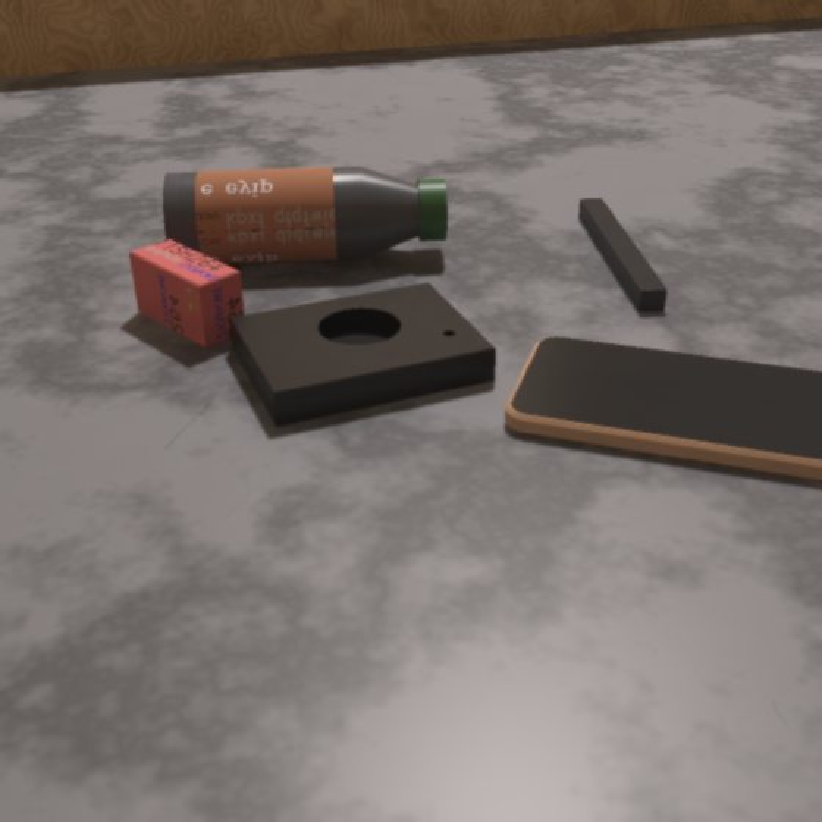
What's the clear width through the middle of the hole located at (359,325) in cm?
3.4
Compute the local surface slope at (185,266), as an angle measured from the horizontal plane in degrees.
0
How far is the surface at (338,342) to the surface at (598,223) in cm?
17.3
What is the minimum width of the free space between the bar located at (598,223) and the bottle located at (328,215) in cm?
7.8
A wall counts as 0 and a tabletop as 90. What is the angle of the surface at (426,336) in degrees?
90
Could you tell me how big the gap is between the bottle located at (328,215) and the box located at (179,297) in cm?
2.0
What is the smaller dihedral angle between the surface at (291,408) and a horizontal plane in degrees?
90
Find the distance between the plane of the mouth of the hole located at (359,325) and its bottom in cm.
1.0
